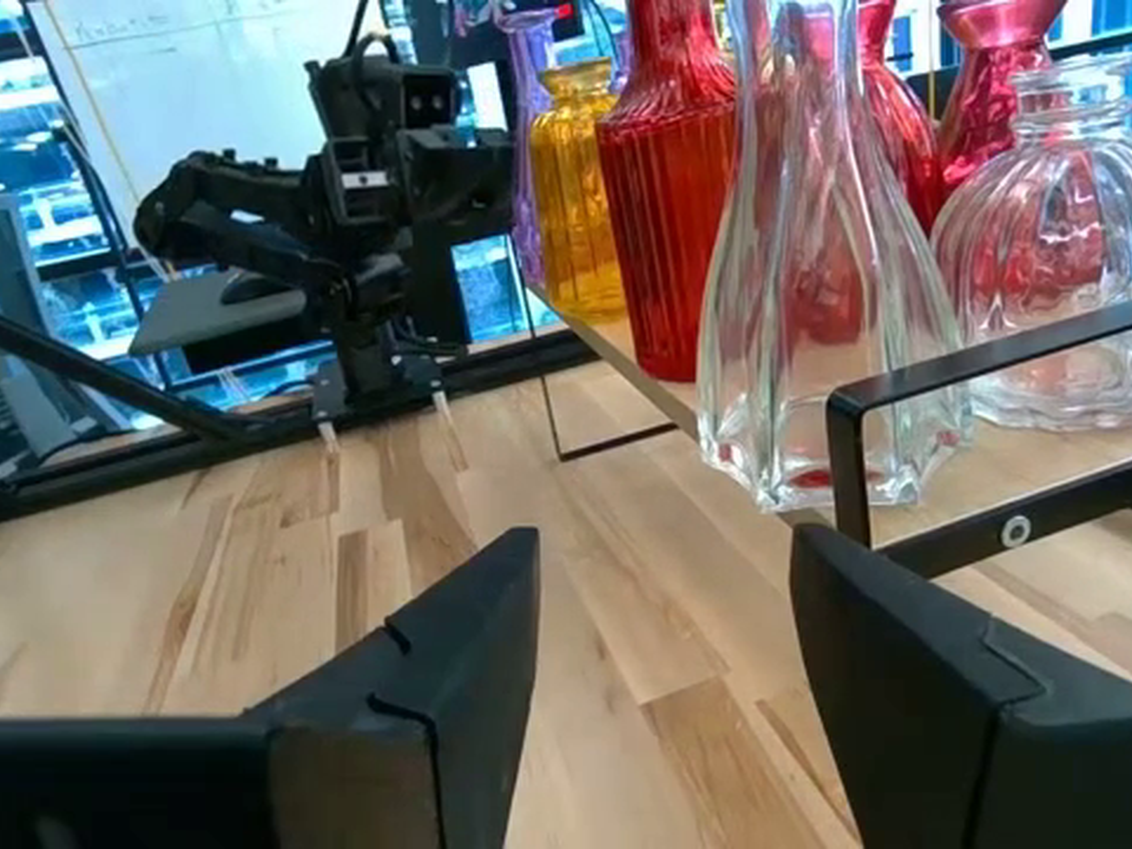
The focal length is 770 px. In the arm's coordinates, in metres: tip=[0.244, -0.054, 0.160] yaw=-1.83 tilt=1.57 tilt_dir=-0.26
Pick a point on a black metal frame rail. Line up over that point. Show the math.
Black metal frame rail: at (1130, 484)
Spot straight below the gripper: below the picture
Gap right in the picture ≈ 0.103 m
Gap up in the picture ≈ 0.057 m
Picture right, in the arm's axes = (cos(yaw), sin(yaw)) = (cos(-1.83), sin(-1.83)) = (-0.256, -0.967)
Picture up, in the arm's axes = (-sin(yaw), cos(yaw)) = (0.967, -0.256)
Move = gap right × picture right + gap up × picture up = 0.103 × (-0.256, -0.967) + 0.057 × (0.967, -0.256) = (0.029, -0.114) m
Target = tip + move = (0.244, -0.054) + (0.029, -0.114) = (0.273, -0.168) m
Distance to move = √(0.029² + (-0.114)²) = 0.118 m
Already lined up (within 0.02 m)? 0.118 ≥ 0.02, so no
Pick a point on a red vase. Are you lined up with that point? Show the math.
Red vase: at (668, 121)
Spot straight below the gripper: below the picture
Gap right in the picture ≈ 0.022 m
Gap up in the picture ≈ 0.156 m
Picture right, in the arm's axes = (cos(yaw), sin(yaw)) = (cos(-1.83), sin(-1.83)) = (-0.256, -0.967)
Picture up, in the arm's axes = (-sin(yaw), cos(yaw)) = (0.967, -0.256)
Move = gap right × picture right + gap up × picture up = 0.022 × (-0.256, -0.967) + 0.156 × (0.967, -0.256) = (0.145, -0.061) m
Target = tip + move = (0.244, -0.054) + (0.145, -0.061) = (0.389, -0.115) m
Distance to move = √(0.145² + (-0.061)²) = 0.157 m
Lined up (within 0.02 m)? 0.157 ≥ 0.02, so no
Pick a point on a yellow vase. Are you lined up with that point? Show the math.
Yellow vase: at (586, 291)
Spot straight below the gripper: below the picture
Gap right in the picture ≈ -0.017 m
Gap up in the picture ≈ 0.270 m
Picture right, in the arm's axes = (cos(yaw), sin(yaw)) = (cos(-1.83), sin(-1.83)) = (-0.256, -0.967)
Picture up, in the arm's axes = (-sin(yaw), cos(yaw)) = (0.967, -0.256)
Move = gap right × picture right + gap up × picture up = -0.017 × (-0.256, -0.967) + 0.270 × (0.967, -0.256) = (0.265, -0.053) m
Target = tip + move = (0.244, -0.054) + (0.265, -0.053) = (0.509, -0.107) m
Distance to move = √(0.265² + (-0.053)²) = 0.270 m
Lined up (within 0.02 m)? 0.270 ≥ 0.02, so no
